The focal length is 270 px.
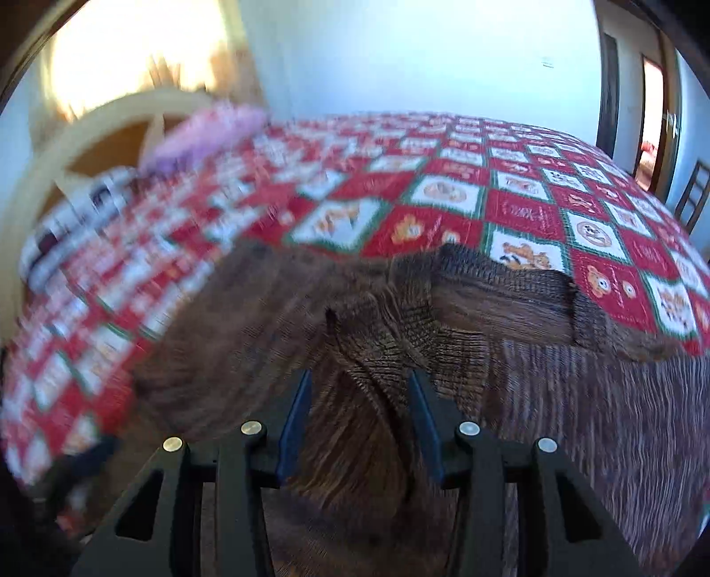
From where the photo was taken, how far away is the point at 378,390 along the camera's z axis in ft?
0.466

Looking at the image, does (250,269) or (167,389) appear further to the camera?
(250,269)

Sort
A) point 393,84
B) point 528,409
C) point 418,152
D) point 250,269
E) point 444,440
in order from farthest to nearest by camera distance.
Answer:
1. point 393,84
2. point 418,152
3. point 250,269
4. point 528,409
5. point 444,440

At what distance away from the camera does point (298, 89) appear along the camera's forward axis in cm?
174.9

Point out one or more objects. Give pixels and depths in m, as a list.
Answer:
- garment (554, 399): 0.121 m

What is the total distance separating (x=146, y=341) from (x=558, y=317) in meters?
0.361

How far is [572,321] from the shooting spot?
0.151 m

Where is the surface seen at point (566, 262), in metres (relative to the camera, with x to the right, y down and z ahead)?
(0.200, -0.040, 0.202)

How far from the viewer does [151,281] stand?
28.5 centimetres

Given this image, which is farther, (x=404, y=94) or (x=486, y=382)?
(x=404, y=94)

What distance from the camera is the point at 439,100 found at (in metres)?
1.493

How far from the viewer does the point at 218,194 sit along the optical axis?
1.491 feet

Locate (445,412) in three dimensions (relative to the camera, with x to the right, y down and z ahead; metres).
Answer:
(0.029, 0.036, 0.082)

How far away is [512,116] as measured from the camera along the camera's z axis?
1356mm

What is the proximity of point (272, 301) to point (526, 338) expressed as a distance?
180 mm

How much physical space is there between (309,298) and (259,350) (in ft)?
0.171

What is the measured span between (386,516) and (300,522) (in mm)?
41

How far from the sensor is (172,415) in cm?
14.1
